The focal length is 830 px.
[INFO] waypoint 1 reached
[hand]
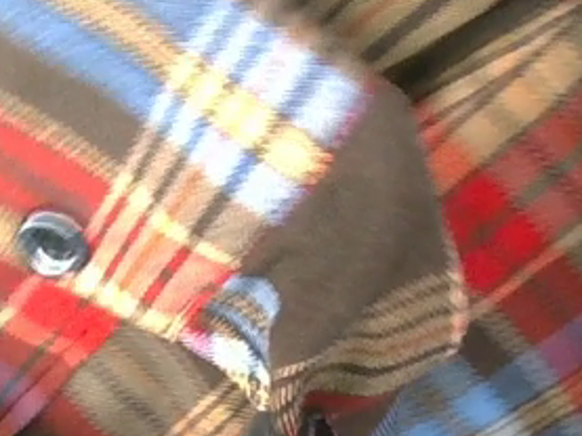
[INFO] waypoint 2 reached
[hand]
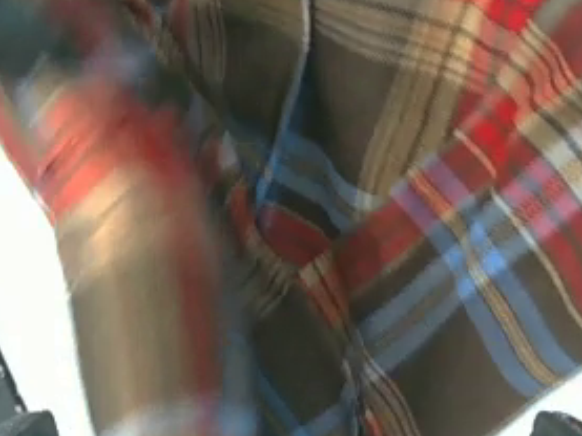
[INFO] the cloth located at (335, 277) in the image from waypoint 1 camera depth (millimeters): 135
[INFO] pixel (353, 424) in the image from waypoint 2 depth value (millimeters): 290
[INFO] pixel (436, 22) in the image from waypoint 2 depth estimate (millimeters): 272
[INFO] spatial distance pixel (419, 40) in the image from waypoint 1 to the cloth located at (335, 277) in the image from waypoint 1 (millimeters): 41
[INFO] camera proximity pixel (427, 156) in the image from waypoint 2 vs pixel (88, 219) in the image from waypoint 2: pixel (88, 219) in the image from waypoint 2
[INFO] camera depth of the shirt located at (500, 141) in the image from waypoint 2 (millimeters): 261
